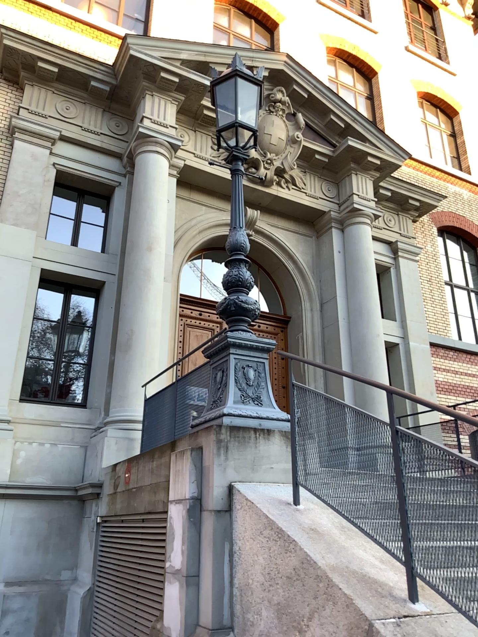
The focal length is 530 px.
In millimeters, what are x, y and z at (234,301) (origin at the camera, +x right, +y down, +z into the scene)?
(-34, -92, 4527)

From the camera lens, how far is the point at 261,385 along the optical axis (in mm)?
4156

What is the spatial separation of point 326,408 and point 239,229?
2046 mm

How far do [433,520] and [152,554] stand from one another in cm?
253

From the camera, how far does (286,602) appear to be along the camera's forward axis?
276 cm

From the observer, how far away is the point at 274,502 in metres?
3.25

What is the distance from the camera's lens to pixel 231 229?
4.71 meters

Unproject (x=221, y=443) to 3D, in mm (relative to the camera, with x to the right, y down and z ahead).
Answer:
(-114, 913, 3674)

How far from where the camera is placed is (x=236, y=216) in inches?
185

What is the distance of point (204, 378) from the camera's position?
4426mm

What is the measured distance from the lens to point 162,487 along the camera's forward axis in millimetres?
4020

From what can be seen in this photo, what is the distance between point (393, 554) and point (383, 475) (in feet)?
1.22

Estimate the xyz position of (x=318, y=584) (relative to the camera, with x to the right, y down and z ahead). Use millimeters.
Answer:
(389, 1316, 2545)

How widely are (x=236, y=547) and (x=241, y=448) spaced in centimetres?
65

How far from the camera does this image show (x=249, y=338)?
431cm

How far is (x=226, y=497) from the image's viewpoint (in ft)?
11.4

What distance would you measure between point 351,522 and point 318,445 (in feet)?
1.66
